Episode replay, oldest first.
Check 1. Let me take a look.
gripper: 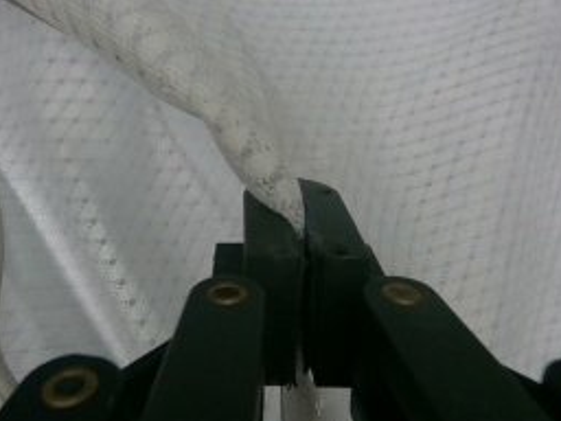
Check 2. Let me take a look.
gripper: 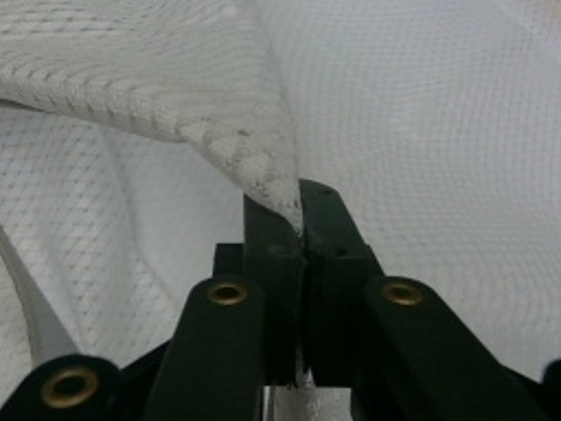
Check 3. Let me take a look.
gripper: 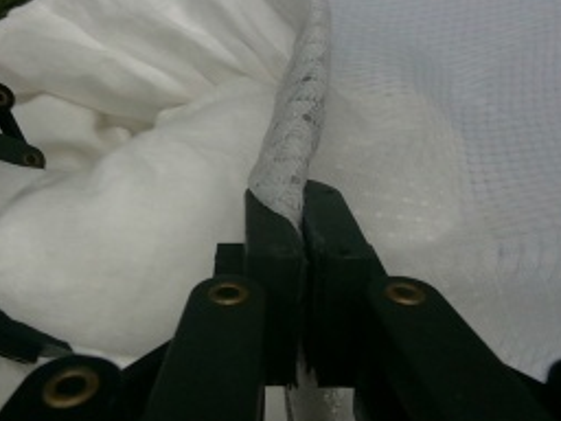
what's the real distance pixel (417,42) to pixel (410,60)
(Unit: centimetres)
1.4 cm
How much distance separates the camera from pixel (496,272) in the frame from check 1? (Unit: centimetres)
17.5 cm
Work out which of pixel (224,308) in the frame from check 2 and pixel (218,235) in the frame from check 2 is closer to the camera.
Pixel (224,308) in the frame from check 2
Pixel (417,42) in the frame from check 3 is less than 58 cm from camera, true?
Yes
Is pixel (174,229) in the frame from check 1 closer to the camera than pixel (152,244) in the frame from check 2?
Yes
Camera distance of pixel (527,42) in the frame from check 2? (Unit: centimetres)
32.9 cm
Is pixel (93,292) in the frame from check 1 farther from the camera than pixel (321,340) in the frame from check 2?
Yes
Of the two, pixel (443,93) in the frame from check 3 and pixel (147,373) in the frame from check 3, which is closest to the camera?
Pixel (147,373) in the frame from check 3
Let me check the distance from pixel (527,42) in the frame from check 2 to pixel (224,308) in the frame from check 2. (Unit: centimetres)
33.7 cm
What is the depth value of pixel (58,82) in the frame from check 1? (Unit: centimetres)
15.6 cm
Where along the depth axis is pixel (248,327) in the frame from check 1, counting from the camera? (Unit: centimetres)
6.6 cm
